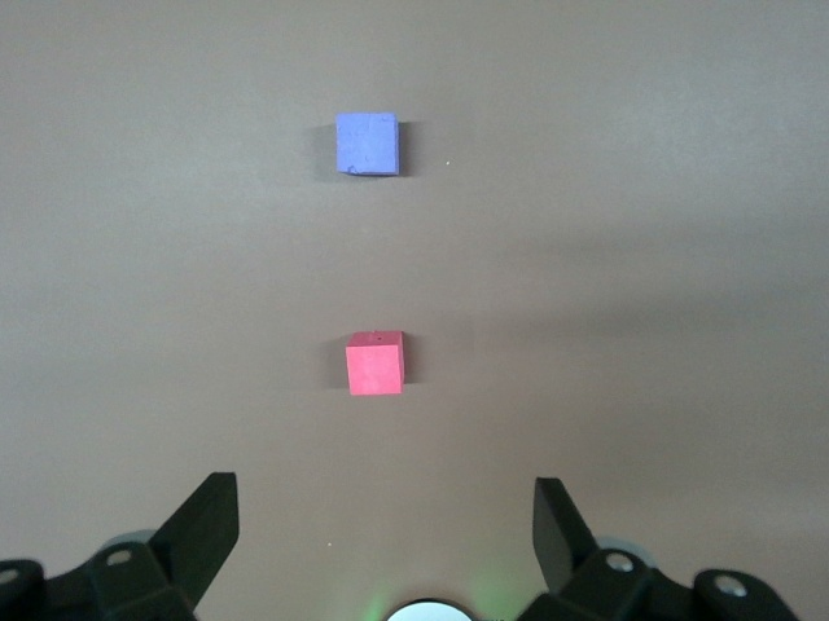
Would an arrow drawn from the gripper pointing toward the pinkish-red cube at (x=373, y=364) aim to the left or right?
left
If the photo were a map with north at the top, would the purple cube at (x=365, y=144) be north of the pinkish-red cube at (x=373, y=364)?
yes
